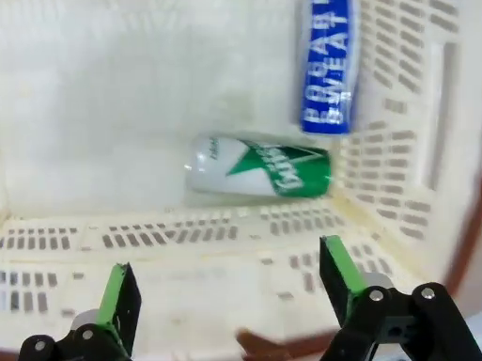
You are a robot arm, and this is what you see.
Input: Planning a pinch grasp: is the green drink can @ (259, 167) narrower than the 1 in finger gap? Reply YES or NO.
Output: NO
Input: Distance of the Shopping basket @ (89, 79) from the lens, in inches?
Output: It's roughly 11.7 in from the lens.
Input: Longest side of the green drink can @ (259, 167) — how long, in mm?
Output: around 131 mm
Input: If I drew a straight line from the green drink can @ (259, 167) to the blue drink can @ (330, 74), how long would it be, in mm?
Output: Around 103 mm.
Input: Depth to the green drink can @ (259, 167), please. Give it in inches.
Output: It's about 11.7 in away.
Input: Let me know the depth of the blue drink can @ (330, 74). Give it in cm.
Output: Roughly 27.9 cm.
